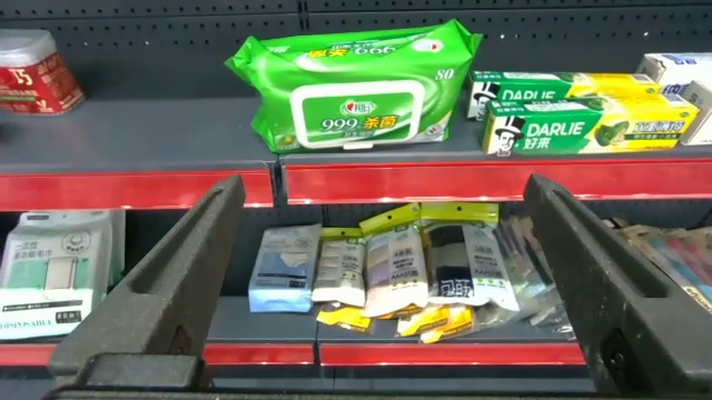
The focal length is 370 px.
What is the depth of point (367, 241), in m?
0.762
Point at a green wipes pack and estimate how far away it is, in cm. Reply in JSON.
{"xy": [359, 88], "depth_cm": 29.5}
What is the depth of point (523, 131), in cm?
33.3
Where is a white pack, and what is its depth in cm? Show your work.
Position in the image: (339, 267)
Edges: (317, 267), (363, 267)
Size in the image = 363 - 317 = 46 px
Actual size: about 9.0 cm
Depth = focal length * actual size / size in the image = 370 * 9.0 / 46 = 72.4 cm
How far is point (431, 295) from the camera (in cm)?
62.8
